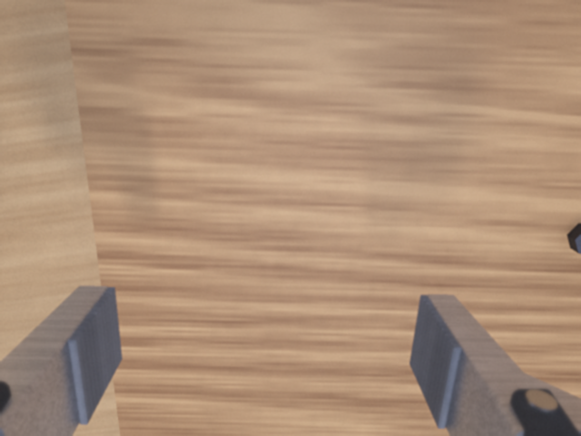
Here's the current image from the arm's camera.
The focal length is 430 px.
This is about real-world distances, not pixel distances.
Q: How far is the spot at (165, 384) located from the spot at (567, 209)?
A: Best guess: 16.4 cm.
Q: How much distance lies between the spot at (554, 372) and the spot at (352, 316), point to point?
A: I'd say 8.6 cm.
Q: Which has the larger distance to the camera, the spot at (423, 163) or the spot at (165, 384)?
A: The spot at (165, 384), by depth.
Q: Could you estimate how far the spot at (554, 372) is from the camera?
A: 17.2 cm, roughly.
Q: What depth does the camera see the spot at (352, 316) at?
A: The spot at (352, 316) sits about 16.3 cm away.
